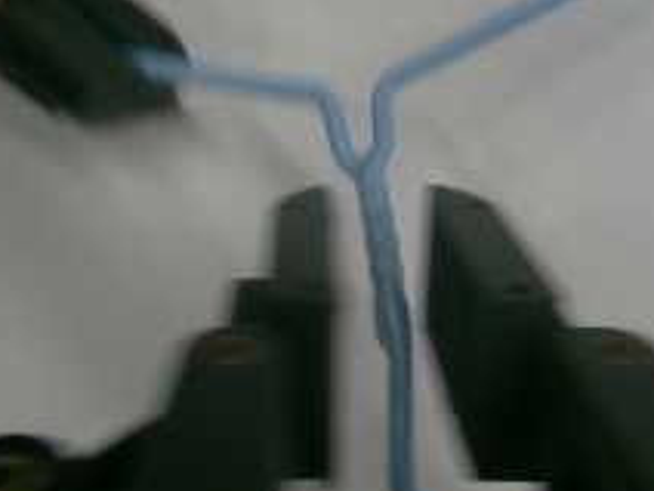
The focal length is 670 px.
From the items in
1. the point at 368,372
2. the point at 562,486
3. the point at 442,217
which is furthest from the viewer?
the point at 368,372

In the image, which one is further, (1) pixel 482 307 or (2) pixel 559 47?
(2) pixel 559 47

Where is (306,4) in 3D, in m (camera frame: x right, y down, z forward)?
(-0.005, -0.063, 0.174)

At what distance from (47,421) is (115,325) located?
2.8 cm

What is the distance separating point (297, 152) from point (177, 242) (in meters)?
0.038

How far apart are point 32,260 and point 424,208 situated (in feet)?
0.325

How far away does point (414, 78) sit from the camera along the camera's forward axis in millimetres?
170

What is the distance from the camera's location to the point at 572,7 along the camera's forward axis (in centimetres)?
17.0

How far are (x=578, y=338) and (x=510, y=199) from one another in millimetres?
95

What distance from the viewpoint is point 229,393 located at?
6.4cm

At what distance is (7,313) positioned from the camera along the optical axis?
16.7cm

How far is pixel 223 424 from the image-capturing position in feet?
0.196

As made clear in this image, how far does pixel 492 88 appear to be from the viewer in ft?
0.553

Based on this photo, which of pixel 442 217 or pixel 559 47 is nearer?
pixel 442 217

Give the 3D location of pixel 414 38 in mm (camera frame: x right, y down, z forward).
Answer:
(23, -53, 171)

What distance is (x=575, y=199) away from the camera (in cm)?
16.4

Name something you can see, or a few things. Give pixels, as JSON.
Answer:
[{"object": "hanger", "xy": [380, 264]}]

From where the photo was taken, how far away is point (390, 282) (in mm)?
161
